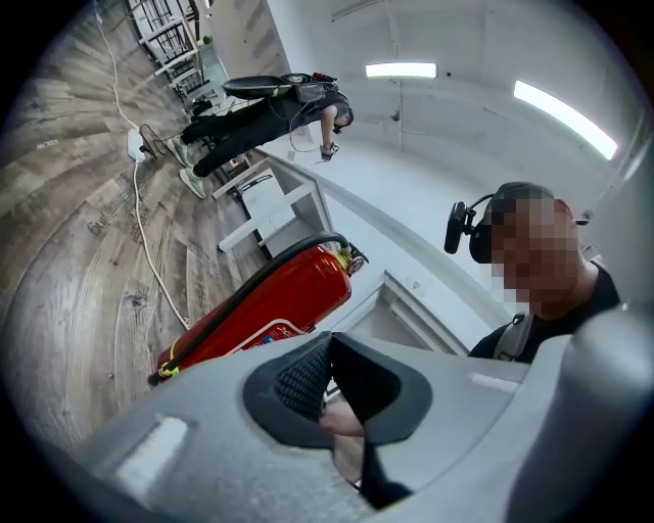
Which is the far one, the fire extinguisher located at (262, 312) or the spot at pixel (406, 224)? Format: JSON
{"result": "spot at pixel (406, 224)"}

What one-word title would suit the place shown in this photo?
Workshop

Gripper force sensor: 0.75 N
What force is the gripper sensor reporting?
0.75 N

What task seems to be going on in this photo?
Handling a fire extinguisher with a gripper

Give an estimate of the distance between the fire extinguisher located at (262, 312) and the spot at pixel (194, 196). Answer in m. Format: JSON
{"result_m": 1.19}

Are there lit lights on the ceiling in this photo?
Yes, two are lit

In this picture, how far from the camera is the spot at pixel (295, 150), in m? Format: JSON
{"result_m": 3.01}

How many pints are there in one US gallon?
Eight pints

